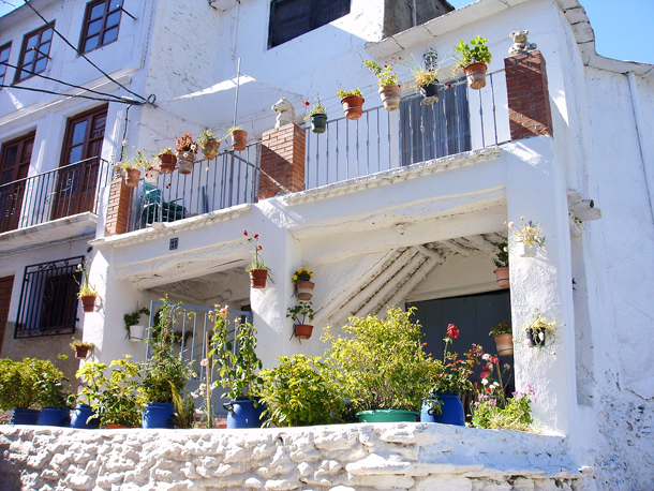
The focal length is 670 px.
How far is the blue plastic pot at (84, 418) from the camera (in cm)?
752.3
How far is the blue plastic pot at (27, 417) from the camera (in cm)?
823.4
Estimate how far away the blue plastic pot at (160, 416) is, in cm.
674.6
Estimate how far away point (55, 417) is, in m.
7.969
